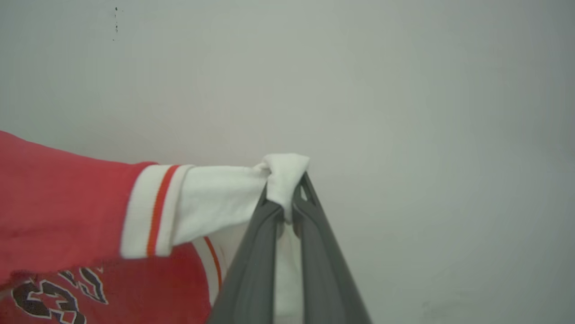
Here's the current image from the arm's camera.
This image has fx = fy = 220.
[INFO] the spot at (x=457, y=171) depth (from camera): 35.6 centimeters.
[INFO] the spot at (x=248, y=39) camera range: 33.3 centimeters.
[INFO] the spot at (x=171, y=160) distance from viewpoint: 38.1 centimeters.
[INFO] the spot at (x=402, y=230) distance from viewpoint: 37.7 centimeters.
